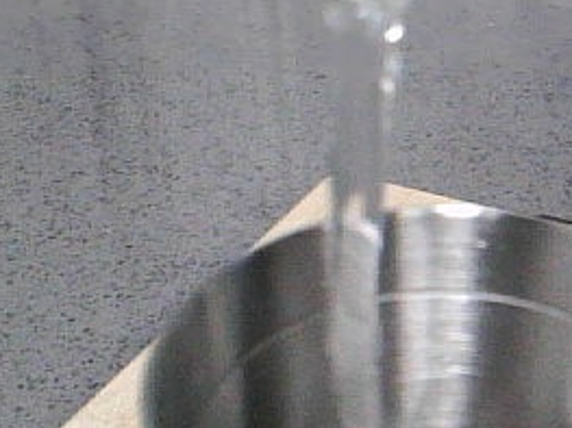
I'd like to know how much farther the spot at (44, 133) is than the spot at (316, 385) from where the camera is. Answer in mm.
402 mm
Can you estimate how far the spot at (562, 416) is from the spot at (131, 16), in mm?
555 mm
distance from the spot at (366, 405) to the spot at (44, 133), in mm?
422 mm
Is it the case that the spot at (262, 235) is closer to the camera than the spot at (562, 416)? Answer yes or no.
No
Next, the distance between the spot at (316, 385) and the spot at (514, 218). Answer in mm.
26 mm
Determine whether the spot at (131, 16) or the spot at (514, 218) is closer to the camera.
The spot at (514, 218)
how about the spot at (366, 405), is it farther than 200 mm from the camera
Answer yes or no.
No
